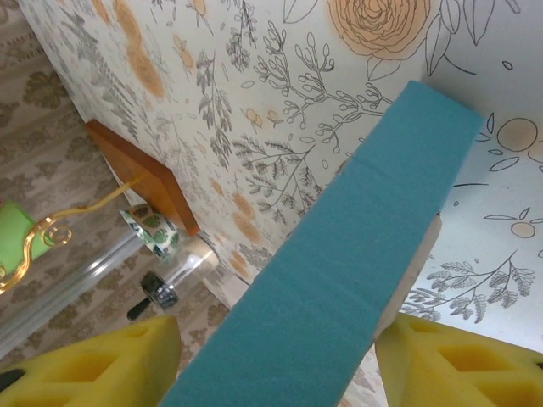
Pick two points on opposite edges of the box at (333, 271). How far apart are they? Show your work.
Physical span ≈ 2.6 cm
Edges: (289, 237), (383, 310)
Span in the image = sqrt((383 - 289)^2 + (310 - 237)^2) = 119 px
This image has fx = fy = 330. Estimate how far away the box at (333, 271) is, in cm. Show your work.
Depth = focal length * physical span / span in the image = 330 * 2.6 / 119 = 7.2 cm
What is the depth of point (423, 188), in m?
0.086
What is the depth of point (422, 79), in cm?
11.9
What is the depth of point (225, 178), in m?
0.303
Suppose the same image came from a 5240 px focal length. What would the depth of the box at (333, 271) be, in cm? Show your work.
Depth = focal length * physical span / span in the image = 5240 * 2.6 / 119 = 114.5 cm
